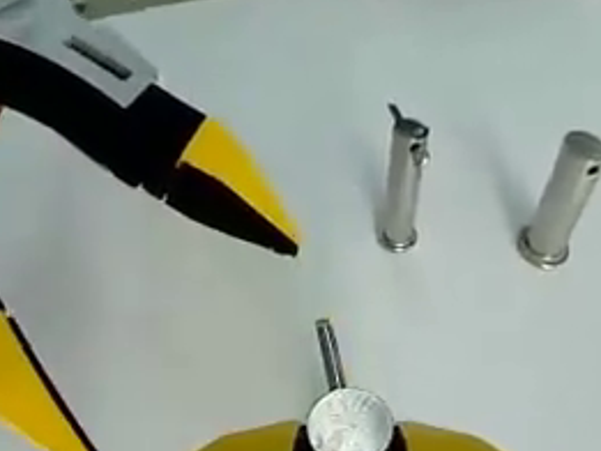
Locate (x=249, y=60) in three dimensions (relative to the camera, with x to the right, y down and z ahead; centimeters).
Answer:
(-3.8, -12.0, 34.2)

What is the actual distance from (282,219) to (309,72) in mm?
206

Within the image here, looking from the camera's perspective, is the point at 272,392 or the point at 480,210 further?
the point at 480,210

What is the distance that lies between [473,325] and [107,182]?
202mm

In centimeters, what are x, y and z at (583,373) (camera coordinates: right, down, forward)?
(11.3, 6.1, 16.6)

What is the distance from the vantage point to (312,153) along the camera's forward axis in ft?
0.872

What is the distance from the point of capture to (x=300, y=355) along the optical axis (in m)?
0.183

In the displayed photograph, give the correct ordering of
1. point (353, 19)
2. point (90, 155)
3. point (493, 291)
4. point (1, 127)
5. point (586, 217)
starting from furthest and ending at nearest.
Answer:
1. point (353, 19)
2. point (1, 127)
3. point (586, 217)
4. point (493, 291)
5. point (90, 155)

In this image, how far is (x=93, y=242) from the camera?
0.746ft

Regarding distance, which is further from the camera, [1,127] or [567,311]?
[1,127]

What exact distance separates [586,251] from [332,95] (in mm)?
181

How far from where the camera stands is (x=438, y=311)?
0.633 ft

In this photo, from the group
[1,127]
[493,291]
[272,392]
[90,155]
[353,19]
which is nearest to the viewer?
[90,155]

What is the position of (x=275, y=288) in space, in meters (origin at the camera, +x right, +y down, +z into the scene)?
(-0.011, 0.027, 0.205)

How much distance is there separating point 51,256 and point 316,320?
0.460ft

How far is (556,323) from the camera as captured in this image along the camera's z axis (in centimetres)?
18.3

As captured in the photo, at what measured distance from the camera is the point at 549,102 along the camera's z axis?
0.297 meters

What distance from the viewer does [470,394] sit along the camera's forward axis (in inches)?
6.56

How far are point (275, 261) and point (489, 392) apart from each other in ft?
0.349

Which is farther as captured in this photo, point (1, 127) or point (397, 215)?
point (1, 127)

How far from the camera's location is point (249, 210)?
14.6 cm

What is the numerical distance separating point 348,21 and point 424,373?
1.017ft

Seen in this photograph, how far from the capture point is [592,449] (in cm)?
14.4
